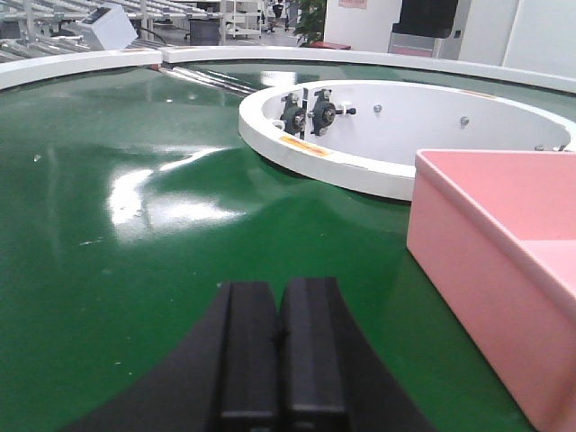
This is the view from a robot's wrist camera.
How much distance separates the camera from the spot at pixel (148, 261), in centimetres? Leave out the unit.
39.7

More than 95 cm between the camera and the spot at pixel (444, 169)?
no

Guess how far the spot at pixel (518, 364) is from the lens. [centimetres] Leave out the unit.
28.1

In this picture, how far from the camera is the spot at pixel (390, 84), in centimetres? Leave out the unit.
103.3

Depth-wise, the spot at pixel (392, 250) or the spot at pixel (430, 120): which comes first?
spot at pixel (392, 250)

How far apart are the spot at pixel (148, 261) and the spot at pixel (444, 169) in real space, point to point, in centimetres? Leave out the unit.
28.6

